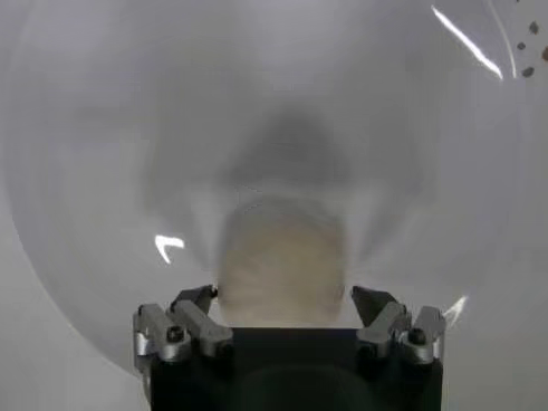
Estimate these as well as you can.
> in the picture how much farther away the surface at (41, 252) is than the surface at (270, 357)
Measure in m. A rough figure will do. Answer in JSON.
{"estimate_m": 0.08}
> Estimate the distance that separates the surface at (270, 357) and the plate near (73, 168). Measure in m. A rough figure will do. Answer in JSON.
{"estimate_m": 0.17}
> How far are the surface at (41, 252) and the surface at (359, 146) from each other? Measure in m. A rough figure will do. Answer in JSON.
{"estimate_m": 0.22}
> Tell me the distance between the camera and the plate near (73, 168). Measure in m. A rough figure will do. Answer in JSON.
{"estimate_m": 0.22}
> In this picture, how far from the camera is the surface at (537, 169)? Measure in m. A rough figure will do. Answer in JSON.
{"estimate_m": 0.27}
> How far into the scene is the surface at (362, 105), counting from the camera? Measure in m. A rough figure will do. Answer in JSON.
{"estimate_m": 0.24}
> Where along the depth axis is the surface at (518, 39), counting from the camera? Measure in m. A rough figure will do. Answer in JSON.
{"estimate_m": 0.26}
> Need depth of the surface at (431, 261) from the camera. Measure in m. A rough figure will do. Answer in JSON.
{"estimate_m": 0.26}
